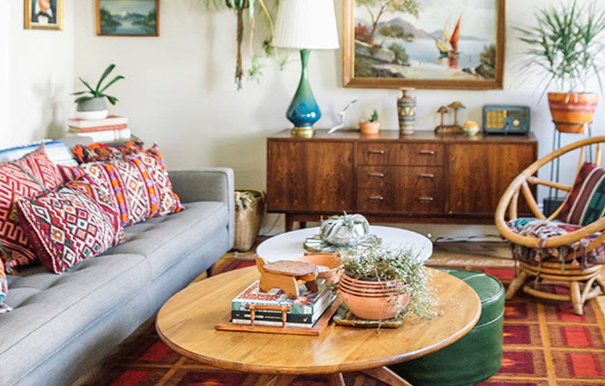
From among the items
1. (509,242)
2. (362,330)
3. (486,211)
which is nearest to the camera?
(362,330)

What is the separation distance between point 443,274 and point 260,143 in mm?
2540

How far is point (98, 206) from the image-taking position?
10.1 ft

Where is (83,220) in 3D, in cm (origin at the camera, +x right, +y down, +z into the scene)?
(-80, 10, 287)

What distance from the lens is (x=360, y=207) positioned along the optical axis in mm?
4605

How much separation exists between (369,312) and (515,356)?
1.09 m

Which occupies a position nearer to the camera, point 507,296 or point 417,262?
point 417,262

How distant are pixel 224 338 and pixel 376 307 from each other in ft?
1.42

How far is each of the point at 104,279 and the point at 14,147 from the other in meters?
0.93

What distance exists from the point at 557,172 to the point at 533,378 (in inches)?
85.9

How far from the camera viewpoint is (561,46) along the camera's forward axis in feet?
14.7

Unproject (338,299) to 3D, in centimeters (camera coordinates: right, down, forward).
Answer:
(11, 33, 246)

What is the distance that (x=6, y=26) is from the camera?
3.97m

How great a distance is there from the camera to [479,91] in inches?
192

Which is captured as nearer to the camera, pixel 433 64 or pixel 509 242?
pixel 509 242

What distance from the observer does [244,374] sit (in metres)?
2.90

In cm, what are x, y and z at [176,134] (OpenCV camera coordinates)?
(-85, -39, 523)

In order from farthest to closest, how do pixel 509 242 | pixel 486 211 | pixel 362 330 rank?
1. pixel 486 211
2. pixel 509 242
3. pixel 362 330

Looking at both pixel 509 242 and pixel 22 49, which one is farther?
pixel 22 49

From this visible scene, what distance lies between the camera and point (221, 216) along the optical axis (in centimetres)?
396

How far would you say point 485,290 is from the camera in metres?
2.85

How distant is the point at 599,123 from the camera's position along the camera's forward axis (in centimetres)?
478

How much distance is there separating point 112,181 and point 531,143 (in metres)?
2.33
